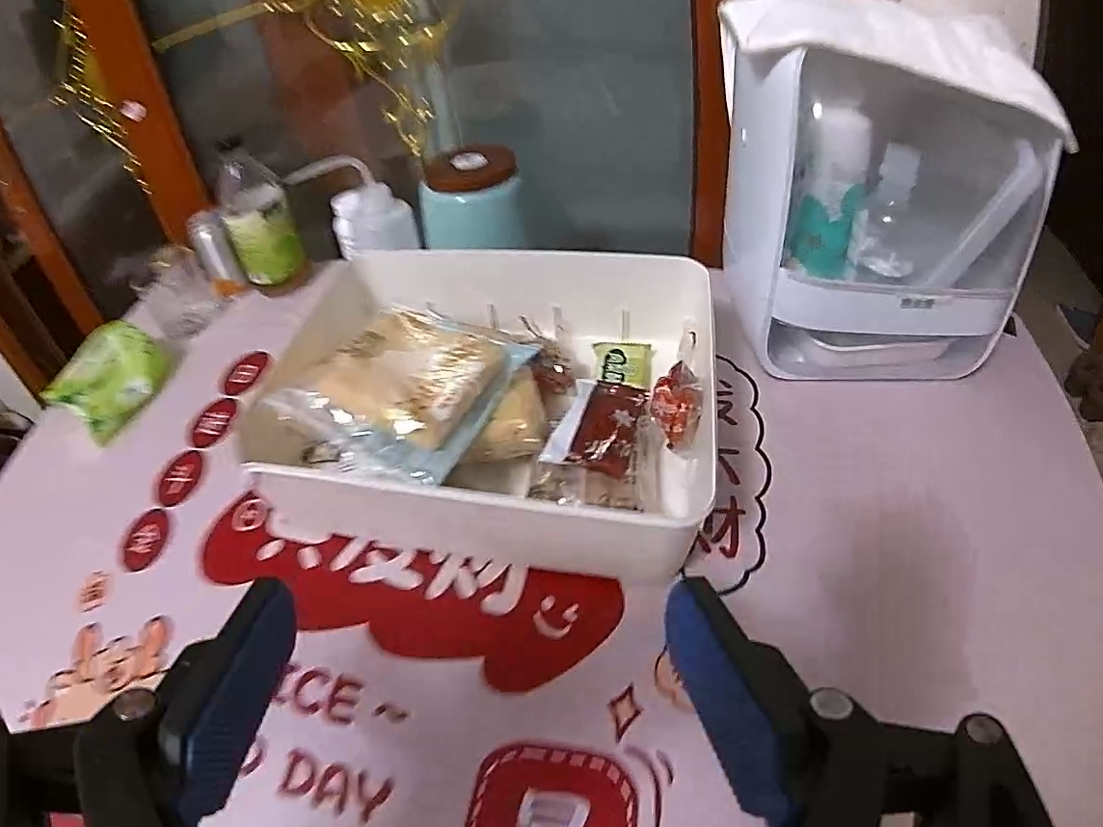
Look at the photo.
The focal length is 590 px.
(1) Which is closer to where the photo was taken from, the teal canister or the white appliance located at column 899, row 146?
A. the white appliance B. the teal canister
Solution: A
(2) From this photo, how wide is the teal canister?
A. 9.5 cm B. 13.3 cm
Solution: A
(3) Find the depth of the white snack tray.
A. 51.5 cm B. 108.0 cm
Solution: A
